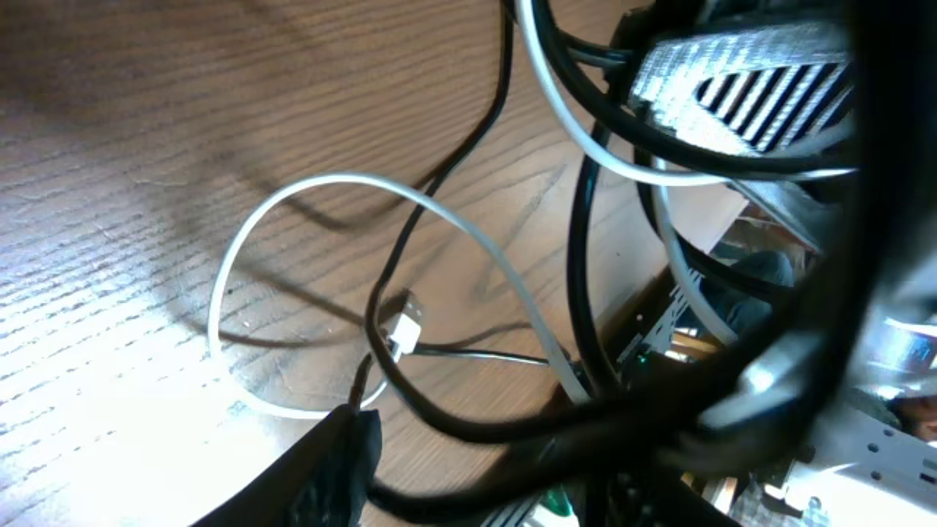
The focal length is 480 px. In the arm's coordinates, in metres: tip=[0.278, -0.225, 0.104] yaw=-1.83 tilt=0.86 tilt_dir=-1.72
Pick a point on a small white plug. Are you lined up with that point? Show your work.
Small white plug: pixel (403, 335)
Going straight down, the gripper lands at: (221, 280)
Offset right in the picture ≈ 0.078 m
Offset up in the picture ≈ -0.054 m
Picture right, in the arm's axes = (cos(yaw), sin(yaw)) = (cos(-1.83), sin(-1.83)) = (-0.256, -0.967)
Picture up, in the arm's axes = (-sin(yaw), cos(yaw)) = (0.967, -0.256)
Move = offset right · picture right + offset up · picture up = 0.078 · (-0.256, -0.967) + (-0.054) · (0.967, -0.256) = (-0.072, -0.062) m
Goal = tip + move = (0.278, -0.225) + (-0.072, -0.062) = (0.206, -0.287) m
Distance to move = √((-0.072)² + (-0.062)²) = 0.095 m
Lined up (within 0.02 m)? 0.095 ≥ 0.02, so no
